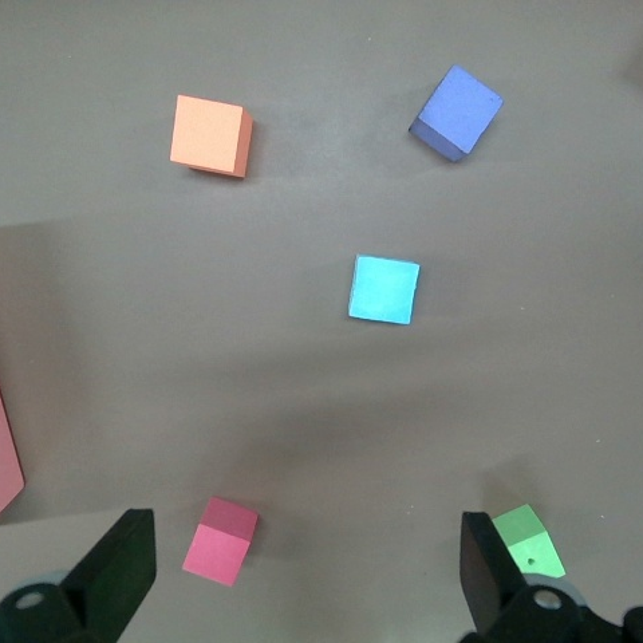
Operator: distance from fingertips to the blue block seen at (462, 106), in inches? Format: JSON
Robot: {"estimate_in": 16.8}
